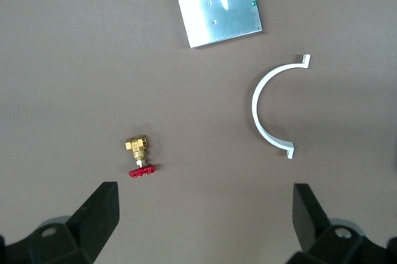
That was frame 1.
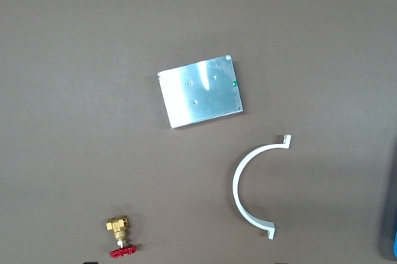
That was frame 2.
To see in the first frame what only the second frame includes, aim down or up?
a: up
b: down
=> a
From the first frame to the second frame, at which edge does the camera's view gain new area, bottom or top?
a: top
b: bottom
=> a
